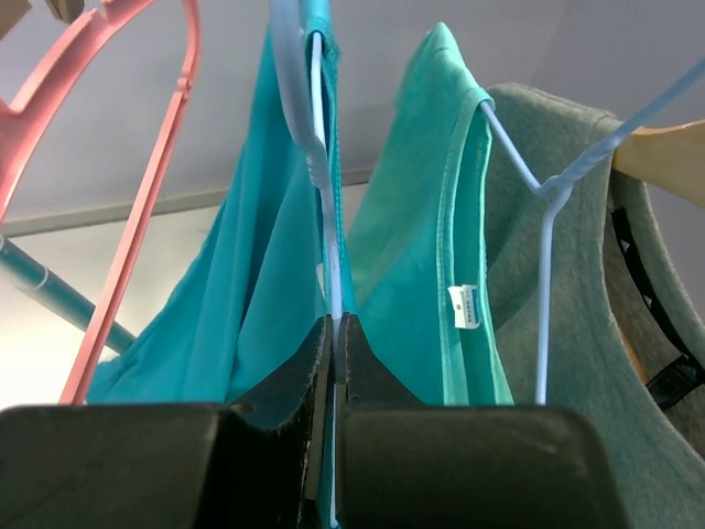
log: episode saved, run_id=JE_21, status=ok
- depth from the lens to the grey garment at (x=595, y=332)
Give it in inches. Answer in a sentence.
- The grey garment at (x=595, y=332) is at a depth of 9.7 inches.
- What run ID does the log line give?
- JE_21
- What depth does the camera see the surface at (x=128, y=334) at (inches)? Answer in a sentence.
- Measured from the camera, the surface at (x=128, y=334) is 17.6 inches away.
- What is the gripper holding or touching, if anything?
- A light blue hanger, it appears
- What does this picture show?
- It shows a dark gripper in front of teal and grey clothes on hangers, with a pink hanger at the left.
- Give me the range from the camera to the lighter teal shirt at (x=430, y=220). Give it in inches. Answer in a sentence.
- The z-distance from the camera to the lighter teal shirt at (x=430, y=220) is 10.9 inches.
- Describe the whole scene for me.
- Teal and grey garments hang close together on plastic and wooden hangers, with a pink hanger and a teal pole off to the left. A dark two-fingered gripper reaches up from the bottom of the view. Behind everything are a plain grey surface and a pale area below it.
